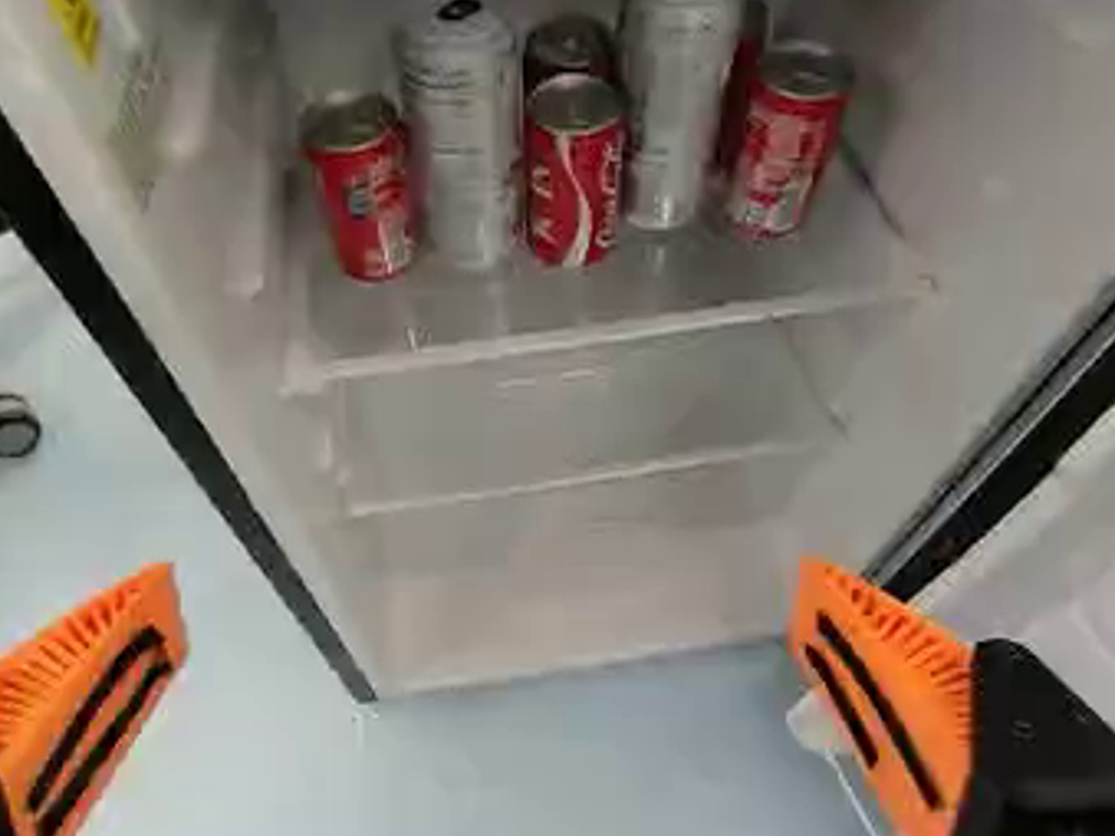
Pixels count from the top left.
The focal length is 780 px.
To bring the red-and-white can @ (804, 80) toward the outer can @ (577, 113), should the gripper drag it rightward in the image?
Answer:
No
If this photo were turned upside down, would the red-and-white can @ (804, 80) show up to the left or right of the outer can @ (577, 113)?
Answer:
Left
